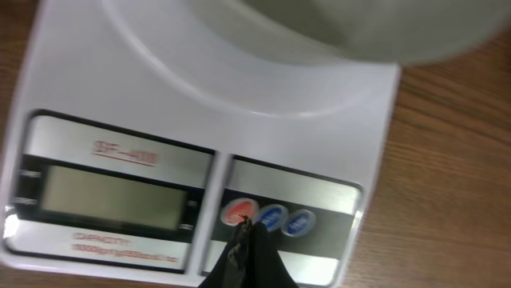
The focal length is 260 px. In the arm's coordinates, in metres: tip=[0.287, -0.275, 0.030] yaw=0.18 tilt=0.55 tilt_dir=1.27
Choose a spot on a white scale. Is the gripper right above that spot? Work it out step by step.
White scale: pixel (165, 124)
Spot straight below the gripper: (241, 221)
Offset right in the image: about -0.032 m
Offset up in the image: about 0.041 m
Image right, in the arm's axes = (cos(yaw), sin(yaw)) = (cos(0.18), sin(0.18)) = (0.984, 0.179)
Image up, in the arm's axes = (-sin(yaw), cos(yaw)) = (-0.179, 0.984)
Move = offset right * image right + offset up * image up = -0.032 * (0.984, 0.179) + 0.041 * (-0.179, 0.984) = (-0.039, 0.035) m
Goal = tip + move = (0.287, -0.275) + (-0.039, 0.035) = (0.248, -0.240) m
Distance to move = sqrt((-0.039)^2 + 0.035^2) = 0.052 m
Lined up (within 0.02 m)? 0.052 >= 0.02, so no
